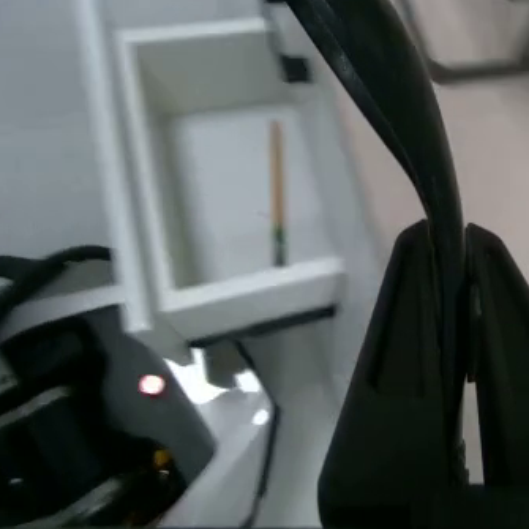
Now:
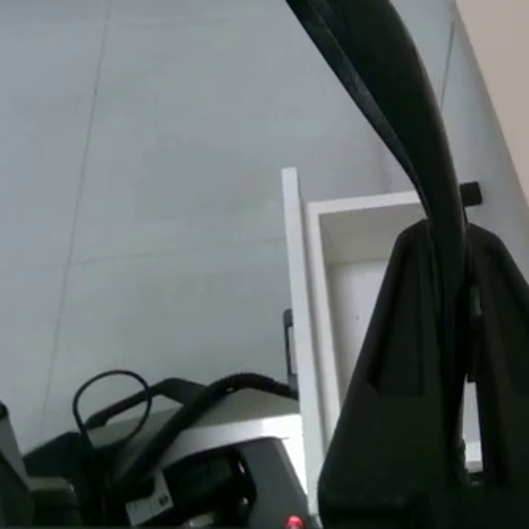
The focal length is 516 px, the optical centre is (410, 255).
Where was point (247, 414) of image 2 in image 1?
[92, 283]
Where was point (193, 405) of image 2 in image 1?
[26, 281]
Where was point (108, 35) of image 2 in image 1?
out of view
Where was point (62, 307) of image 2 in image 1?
out of view
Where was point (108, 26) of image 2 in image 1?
out of view
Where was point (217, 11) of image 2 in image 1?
out of view
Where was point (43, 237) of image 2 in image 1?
out of view
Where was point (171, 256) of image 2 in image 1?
out of view
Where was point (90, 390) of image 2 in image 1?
out of view
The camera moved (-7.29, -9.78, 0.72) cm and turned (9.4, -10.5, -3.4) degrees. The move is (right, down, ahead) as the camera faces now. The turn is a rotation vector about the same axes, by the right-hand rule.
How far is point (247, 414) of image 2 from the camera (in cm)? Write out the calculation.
In image 1: (92, 283)
Lens distortion: small
Without the rotation = (92, 283) rotated by (-9.4, 10.5, 3.4) degrees = (203, 348)
Parallax in y = 348 - 414 = -66 px
Pixels from centre = 348 - 255 = 93 px
Depth = (focal length * move down - pixels from centre * move ahead) / parallax = (516 * (-9.78) - 93 * 0.72) / (-66) = (-5046.48 - 66.96) / (-66) = -5113.44 / (-66) = 77.5 cm
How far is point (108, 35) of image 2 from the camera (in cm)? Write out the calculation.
In image 1: out of view, so can't triangulate
Depth ≈ 147.6 cm
